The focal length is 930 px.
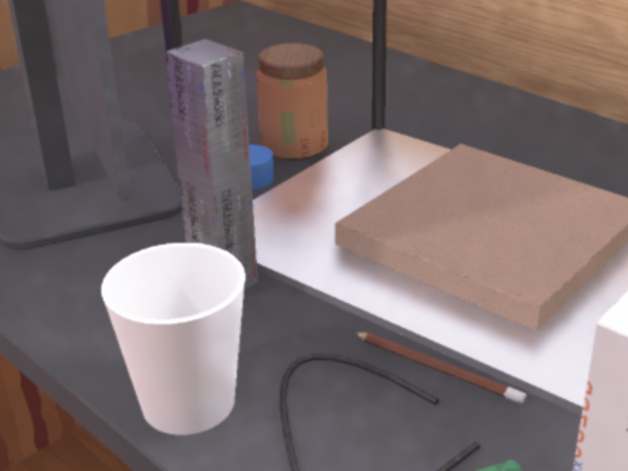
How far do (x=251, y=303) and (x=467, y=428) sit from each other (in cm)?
21.2

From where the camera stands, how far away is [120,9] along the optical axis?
1283 mm

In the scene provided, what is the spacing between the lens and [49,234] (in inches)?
32.56

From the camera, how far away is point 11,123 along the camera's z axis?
105.3 cm

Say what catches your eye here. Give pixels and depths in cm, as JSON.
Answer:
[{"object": "cup", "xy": [179, 352], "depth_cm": 57.4}, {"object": "pencil", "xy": [445, 368], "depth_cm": 66.4}]

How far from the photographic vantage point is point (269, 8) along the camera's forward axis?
1381 mm

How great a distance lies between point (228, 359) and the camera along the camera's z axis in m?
0.604

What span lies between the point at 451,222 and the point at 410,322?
0.393ft

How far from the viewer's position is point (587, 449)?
43.3 centimetres

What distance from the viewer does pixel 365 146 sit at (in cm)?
96.5

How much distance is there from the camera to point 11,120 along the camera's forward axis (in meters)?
1.060

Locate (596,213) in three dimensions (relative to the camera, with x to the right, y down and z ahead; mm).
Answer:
(242, -19, 794)

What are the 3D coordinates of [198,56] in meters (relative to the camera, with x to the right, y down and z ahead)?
(-0.081, -0.126, 0.659)
